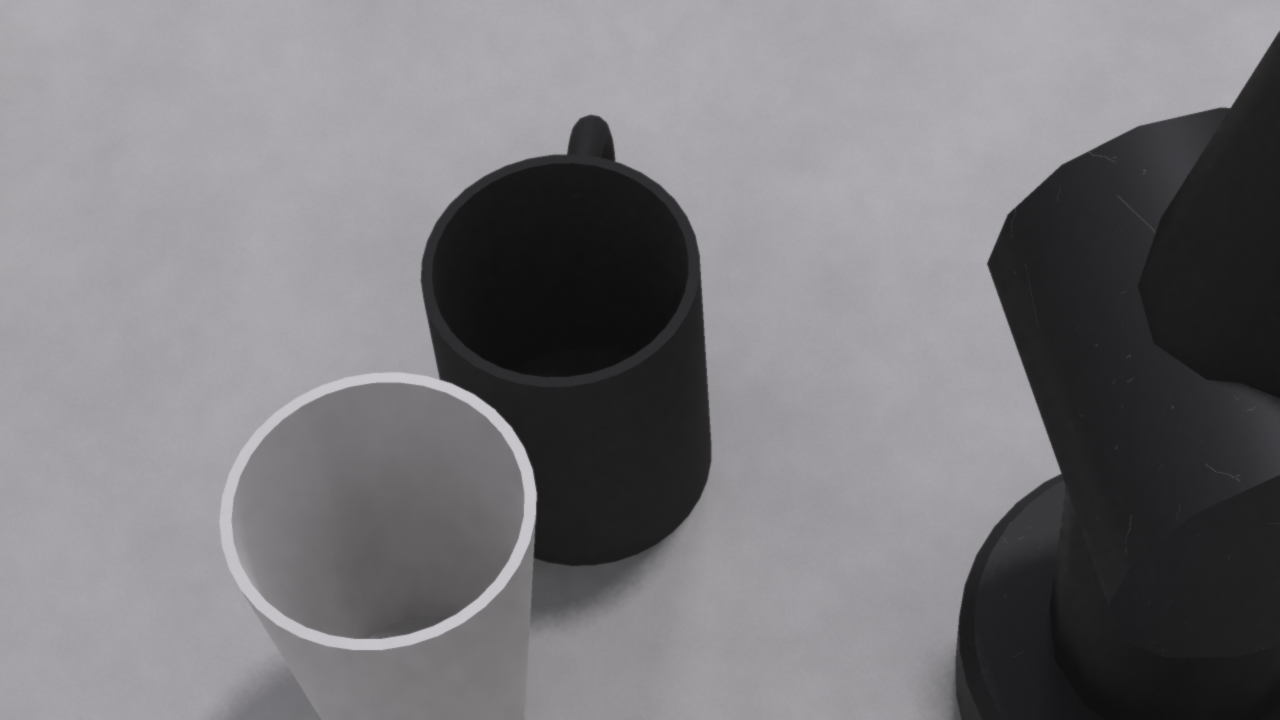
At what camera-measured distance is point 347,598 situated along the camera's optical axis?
846 millimetres

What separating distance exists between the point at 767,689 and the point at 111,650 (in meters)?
0.19

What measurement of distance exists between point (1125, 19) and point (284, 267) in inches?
10.98

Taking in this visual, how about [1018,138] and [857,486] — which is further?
[1018,138]

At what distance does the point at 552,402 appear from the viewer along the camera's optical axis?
802 mm

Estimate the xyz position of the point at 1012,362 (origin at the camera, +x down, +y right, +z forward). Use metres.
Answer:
(0.001, 0.111, 0.907)

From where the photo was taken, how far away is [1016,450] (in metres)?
0.89

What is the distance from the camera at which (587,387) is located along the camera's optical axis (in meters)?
0.80

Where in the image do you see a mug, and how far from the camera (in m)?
[574, 308], 0.895 m

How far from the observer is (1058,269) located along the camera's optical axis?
70.3cm

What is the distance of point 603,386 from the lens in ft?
2.62

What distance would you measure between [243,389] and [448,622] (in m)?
0.19

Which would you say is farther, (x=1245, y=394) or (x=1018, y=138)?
(x=1018, y=138)

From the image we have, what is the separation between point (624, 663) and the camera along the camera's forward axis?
2.825 feet

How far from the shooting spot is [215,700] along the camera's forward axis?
2.827 feet

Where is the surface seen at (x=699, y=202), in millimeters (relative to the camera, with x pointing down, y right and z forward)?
(-49, 18, 944)

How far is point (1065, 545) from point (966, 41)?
0.25m
